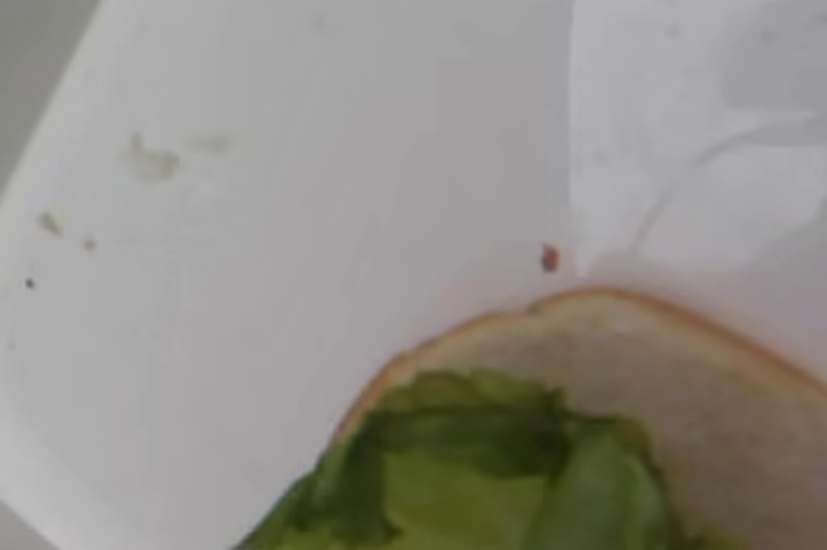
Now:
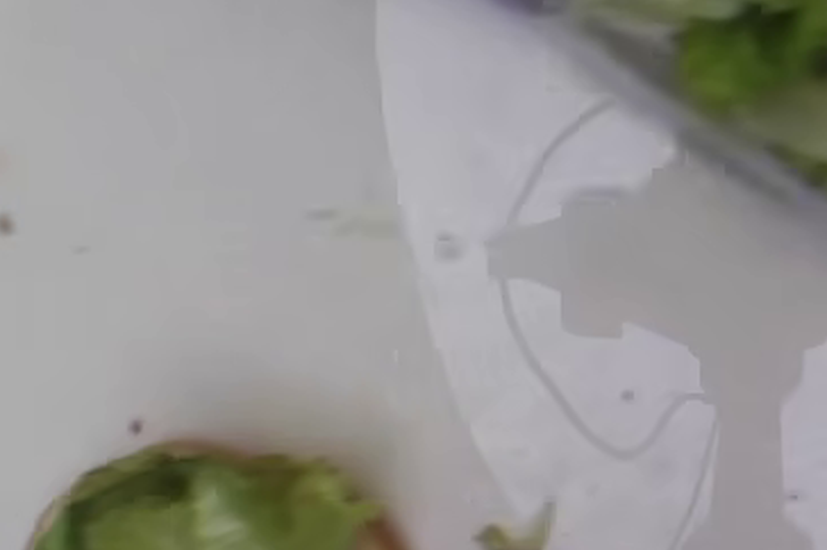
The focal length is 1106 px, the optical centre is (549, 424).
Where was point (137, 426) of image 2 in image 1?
[552, 259]
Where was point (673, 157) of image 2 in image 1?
out of view
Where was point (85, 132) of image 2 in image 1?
out of view
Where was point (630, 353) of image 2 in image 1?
out of view
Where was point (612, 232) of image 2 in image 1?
out of view
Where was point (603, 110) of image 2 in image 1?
out of view
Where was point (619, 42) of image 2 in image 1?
out of view
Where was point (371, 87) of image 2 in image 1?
out of view
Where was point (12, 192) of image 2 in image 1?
out of view
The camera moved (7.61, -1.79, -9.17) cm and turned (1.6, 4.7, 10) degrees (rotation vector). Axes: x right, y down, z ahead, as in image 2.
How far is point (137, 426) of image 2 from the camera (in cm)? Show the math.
In image 1: (552, 259)
Lens distortion: small
Corrected for the turn = (552, 259) rotated by (-1.6, -4.7, -10) degrees = (436, 300)
Shift in x = 436 - 137 = 299 px
Pixels from centre = 436 - 549 = -113 px
Depth = (focal length * move right - pixels from centre * move ahead) / shift = (1106 * 7.61 - (-113) * (-9.17)) / 299 = (8416.66 - 1036.21) / 299 = 7380.45 / 299 = 24.7 cm
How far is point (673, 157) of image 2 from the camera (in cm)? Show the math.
In image 1: out of view, so can't triangulate
Estimated depth ≈ 21.3 cm
